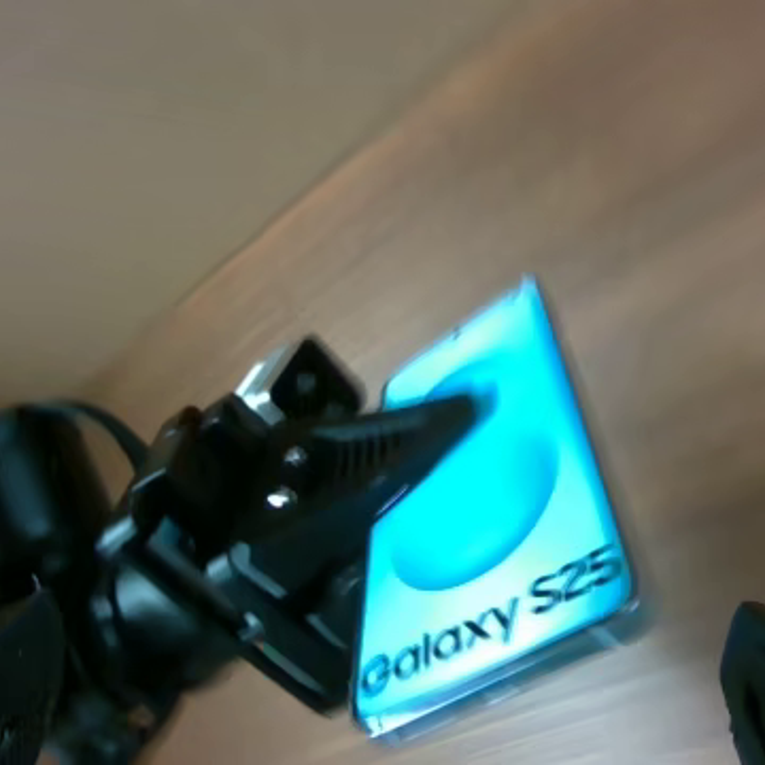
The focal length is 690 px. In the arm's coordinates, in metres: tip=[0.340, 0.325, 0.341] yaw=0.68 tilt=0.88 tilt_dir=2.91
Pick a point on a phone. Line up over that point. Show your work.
Phone: at (500, 587)
Going straight down, the gripper lands at: (545, 607)
Offset right in the image ≈ -0.013 m
Offset up in the image ≈ 0.003 m
Image right, in the arm's axes = (cos(yaw), sin(yaw)) = (cos(0.68), sin(0.68)) = (0.778, 0.629)
Image up, in the arm's axes = (-sin(yaw), cos(yaw)) = (-0.629, 0.778)
Move = offset right * image right + offset up * image up = -0.013 * (0.778, 0.629) + 0.003 * (-0.629, 0.778) = (-0.012, -0.006) m
Goal = tip + move = (0.340, 0.325) + (-0.012, -0.006) = (0.328, 0.319) m
Length of the move = sqrt((-0.012)^2 + (-0.006)^2) = 0.013 m
Lined up before the move (within 0.02 m)? 0.013 < 0.02, so yes
